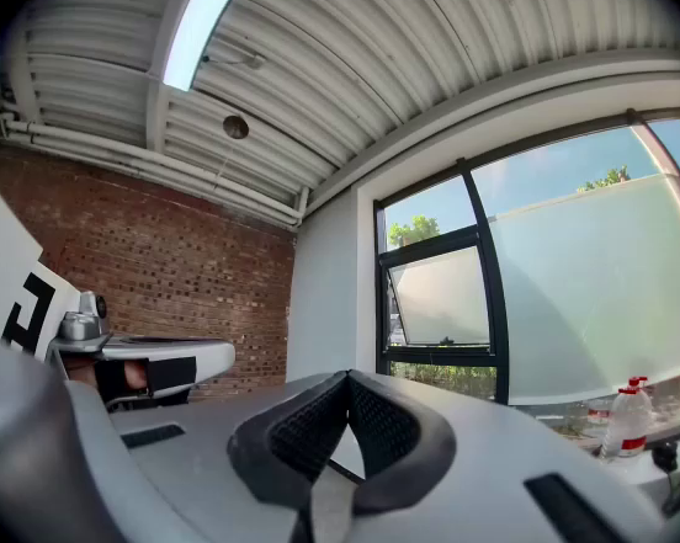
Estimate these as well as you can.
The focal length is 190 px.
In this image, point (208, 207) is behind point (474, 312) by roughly 59 cm.
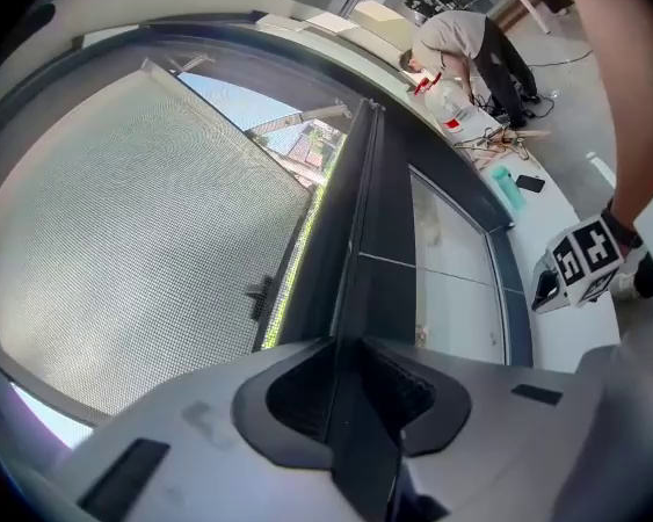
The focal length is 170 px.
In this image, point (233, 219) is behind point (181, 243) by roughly 9 cm.
